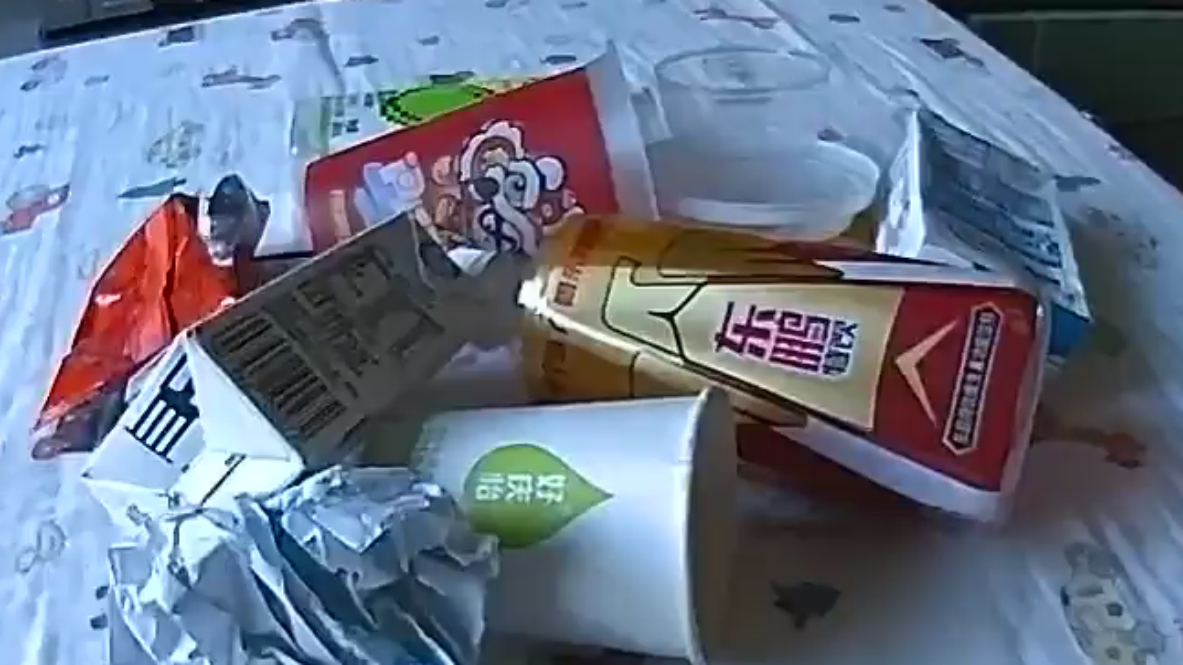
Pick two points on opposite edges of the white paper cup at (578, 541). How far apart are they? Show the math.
True size ~ 5.5 cm
Edge pixels: (569, 404), (586, 645)
Apparent size = sqrt((586 - 569)**2 + (645 - 404)**2) = 242 px
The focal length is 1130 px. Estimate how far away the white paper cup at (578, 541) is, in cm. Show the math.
Distance = focal length * true size / apparent size = 1130 * 5.5 / 242 = 25.7 cm
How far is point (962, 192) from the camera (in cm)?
36.7
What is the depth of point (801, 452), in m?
0.286
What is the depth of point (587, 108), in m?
0.358
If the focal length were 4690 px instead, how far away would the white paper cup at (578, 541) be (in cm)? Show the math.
Distance = focal length * true size / apparent size = 4690 * 5.5 / 242 = 106.6 cm
